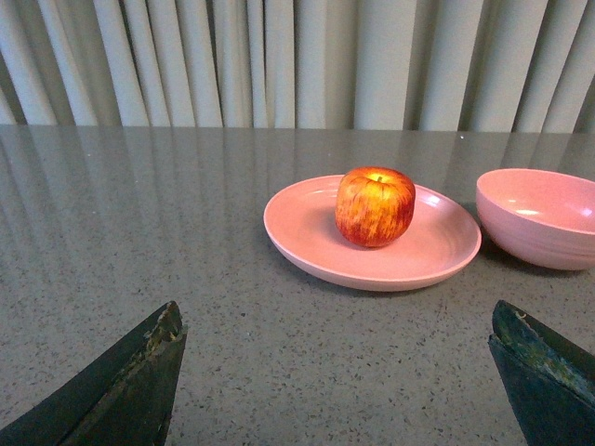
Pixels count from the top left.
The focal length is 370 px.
Q: If the gripper must move away from the apple, should it shift left or right in this view?
A: left
Q: If I widen the canvas only on the side opposite where the apple lies relative to the gripper, do I extend the left or right edge?
A: left
